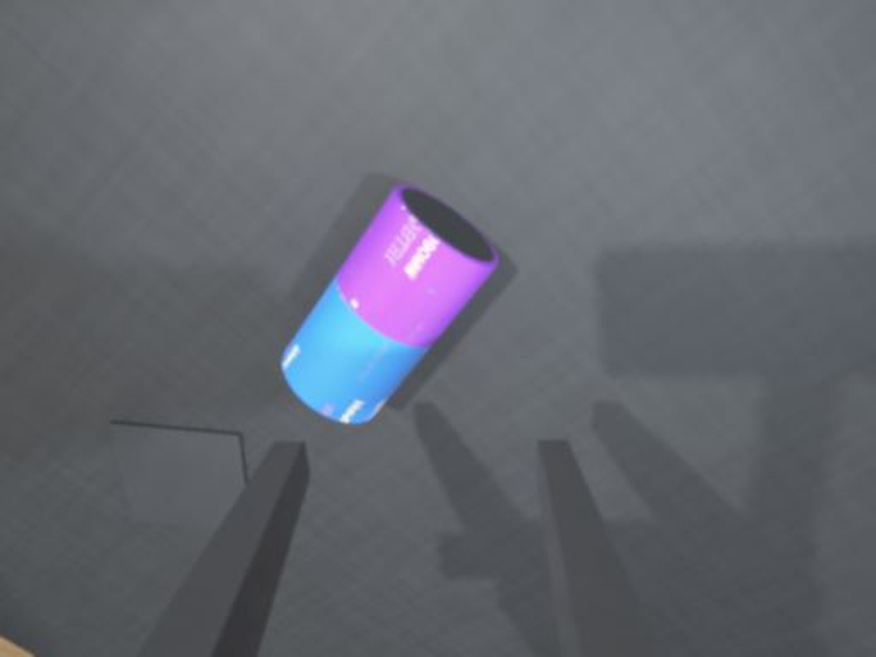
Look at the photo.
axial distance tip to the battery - 3.6cm
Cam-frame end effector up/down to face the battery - up
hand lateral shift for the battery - 1.0cm to the left
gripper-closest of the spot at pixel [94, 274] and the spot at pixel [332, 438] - the spot at pixel [332, 438]
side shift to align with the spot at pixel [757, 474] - 11.2cm to the right
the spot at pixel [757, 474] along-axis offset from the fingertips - 6.3cm
